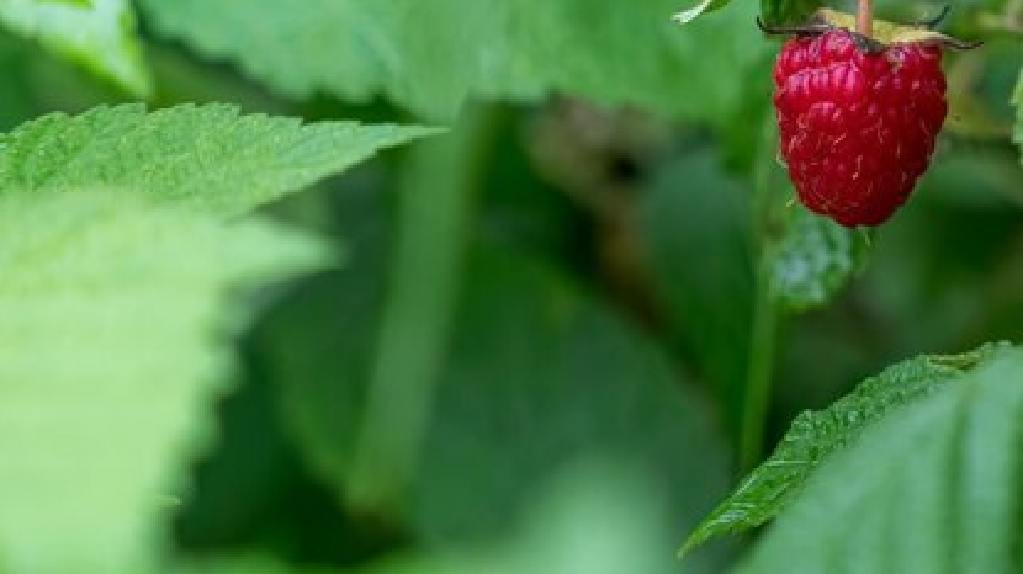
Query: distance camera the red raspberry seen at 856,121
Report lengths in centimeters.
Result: 28.0
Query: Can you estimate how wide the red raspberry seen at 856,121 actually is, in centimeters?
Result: 1.6
